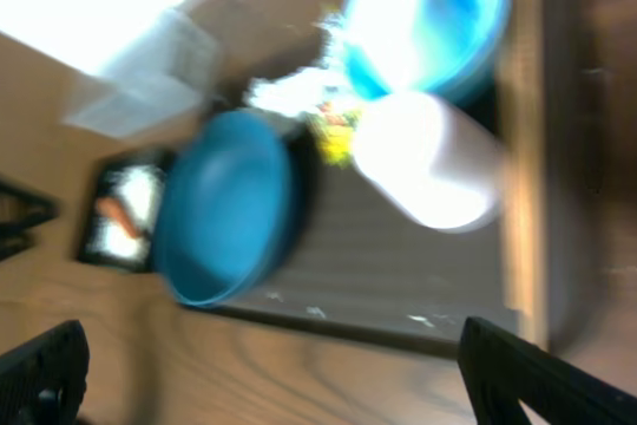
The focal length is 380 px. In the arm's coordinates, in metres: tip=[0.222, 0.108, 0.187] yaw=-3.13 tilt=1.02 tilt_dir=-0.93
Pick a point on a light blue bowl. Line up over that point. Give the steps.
Light blue bowl: at (445, 33)
Where the gripper would land: (489, 347)
Error right in the picture ≈ 0.019 m, ignoring height (the point only appears left of the landing spot because of the viewpoint)
Error up in the picture ≈ 0.190 m
Picture right, in the arm's axes = (cos(yaw), sin(yaw)) = (cos(-3.13), sin(-3.13)) = (-1.000, -0.012)
Picture up, in the arm's axes = (-sin(yaw), cos(yaw)) = (0.012, -1.000)
Move = error right × picture right + error up × picture up = 0.019 × (-1.000, -0.012) + 0.190 × (0.012, -1.000) = (-0.017, -0.190) m
Target = tip + move = (0.222, 0.108) + (-0.017, -0.190) = (0.205, -0.082) m
Length of the move = √((-0.017)² + (-0.190)²) = 0.191 m
Lined up before the move (within 0.02 m)? 0.191 ≥ 0.02, so no
